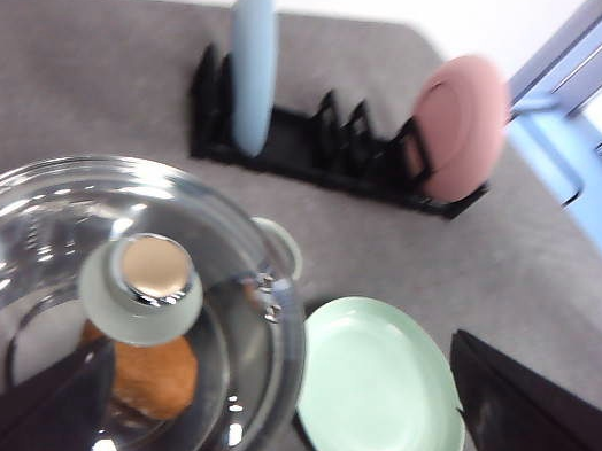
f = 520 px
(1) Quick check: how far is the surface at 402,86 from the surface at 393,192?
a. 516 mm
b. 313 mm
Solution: b. 313 mm
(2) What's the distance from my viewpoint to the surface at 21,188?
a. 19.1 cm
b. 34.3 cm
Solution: b. 34.3 cm
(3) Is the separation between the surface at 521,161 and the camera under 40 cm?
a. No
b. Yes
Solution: a. No
